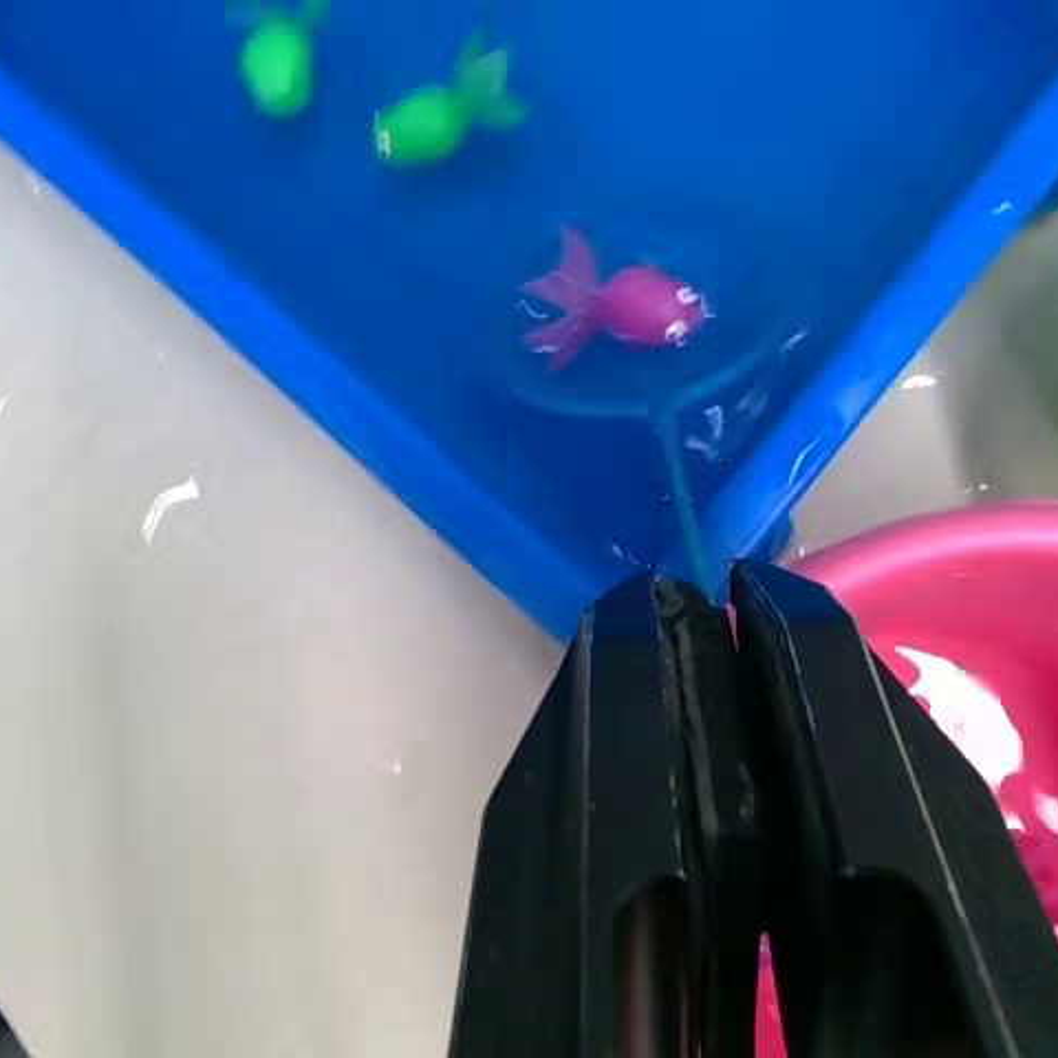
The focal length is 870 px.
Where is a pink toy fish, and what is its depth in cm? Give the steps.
Pixel: (629, 305)
Endpoints: (530, 283), (657, 345)
Size in the image = sqrt((657 - 530)^2 + (345 - 283)^2) = 141 px
Actual size: about 3.4 cm
Depth = focal length * actual size / size in the image = 870 * 3.4 / 141 = 21.0 cm
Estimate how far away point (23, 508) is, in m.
0.254
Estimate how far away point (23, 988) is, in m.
0.221
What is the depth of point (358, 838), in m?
0.220
